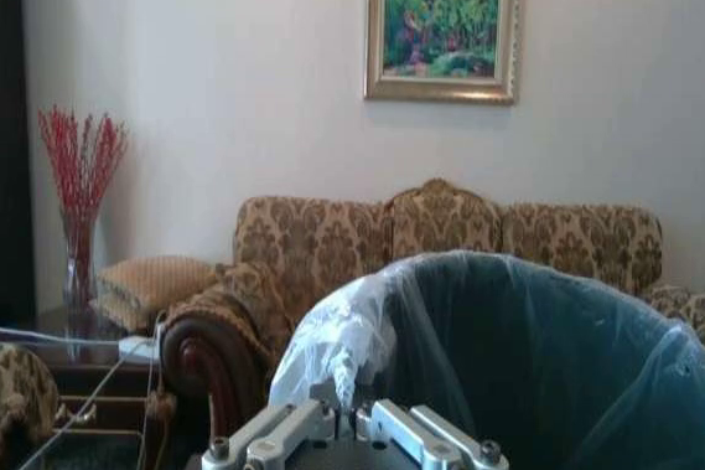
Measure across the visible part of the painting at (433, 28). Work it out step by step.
Physical size ≈ 80.1 cm
Opposite edges: (368, 27), (518, 31)
Size in pixels = √((518 - 368)² + (31 - 27)²) = 150 px
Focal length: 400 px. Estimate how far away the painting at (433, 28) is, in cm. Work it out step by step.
Distance from the camera = focal length · physical size / size in pixels = 400 · 80.1 / 150 = 213.6 cm
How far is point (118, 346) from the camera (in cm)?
154.4
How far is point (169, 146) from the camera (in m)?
2.188
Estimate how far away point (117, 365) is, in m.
1.398
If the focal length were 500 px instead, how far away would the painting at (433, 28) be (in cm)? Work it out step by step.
Distance from the camera = focal length · physical size / size in pixels = 500 · 80.1 / 150 = 267.0 cm
